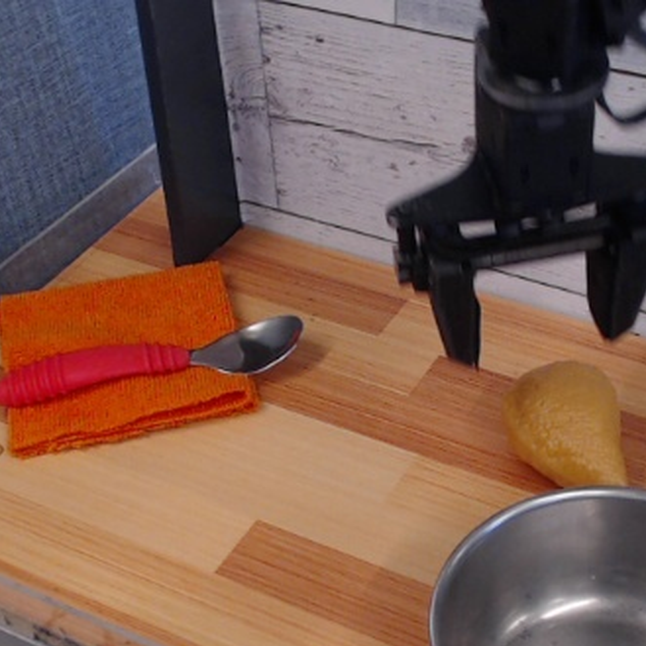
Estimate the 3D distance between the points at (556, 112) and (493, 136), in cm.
3.6
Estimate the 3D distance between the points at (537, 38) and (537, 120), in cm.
2.7
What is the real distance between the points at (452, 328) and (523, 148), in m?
0.071
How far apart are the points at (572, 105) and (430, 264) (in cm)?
7.5
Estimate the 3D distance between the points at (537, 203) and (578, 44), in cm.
5.7
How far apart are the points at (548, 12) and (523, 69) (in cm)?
2.1
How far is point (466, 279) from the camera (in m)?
0.402
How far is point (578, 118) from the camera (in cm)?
36.8
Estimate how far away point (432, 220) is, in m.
0.390
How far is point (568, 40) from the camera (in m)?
0.342
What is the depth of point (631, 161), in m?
0.405
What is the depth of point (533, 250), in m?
0.411
